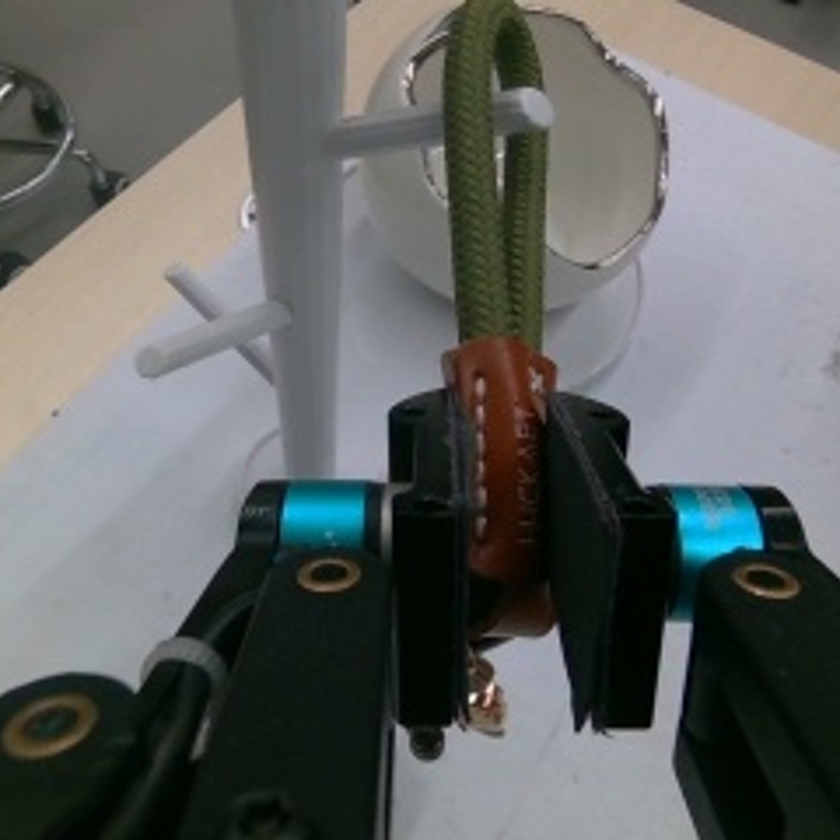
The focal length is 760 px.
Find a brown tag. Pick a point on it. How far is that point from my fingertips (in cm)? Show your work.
Where the fingertips would meet: pixel (492, 470), depth ≈ 11.4 cm
Brown tag: pixel (495, 372), depth ≈ 11.3 cm
Forward = object depth − fingertip depth = 11.3 − 11.4 = -0.1 cm
Right of the fingertips ≈ 0.0 cm
Down from the fingertips ≈ -1.4 cm
Distance = √(forward² + right² + down²) = √((-0.1)² + 0.0² + (-1.4)²) = 1.4 cm
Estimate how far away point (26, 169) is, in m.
1.185
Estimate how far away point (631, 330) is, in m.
0.361
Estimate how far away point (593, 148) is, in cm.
35.5
